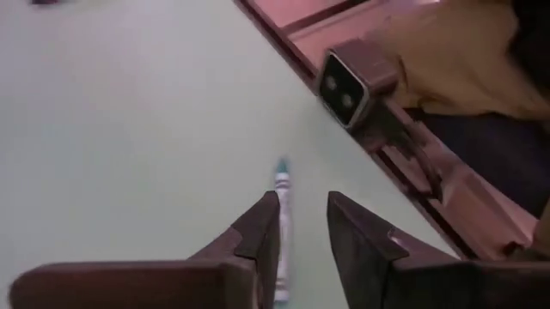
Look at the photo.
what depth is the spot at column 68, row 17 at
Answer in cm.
I'd estimate 30.3 cm.
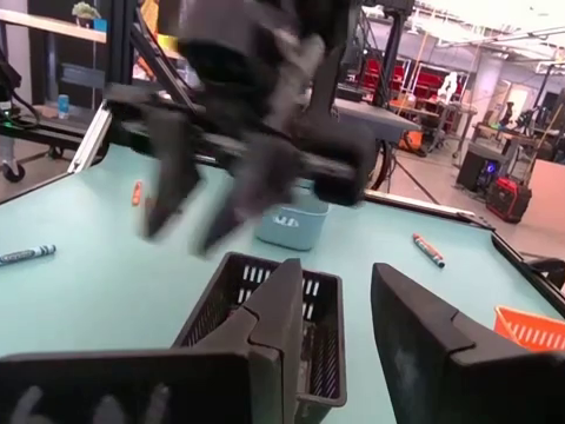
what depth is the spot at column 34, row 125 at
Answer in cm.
I'd estimate 75.4 cm.
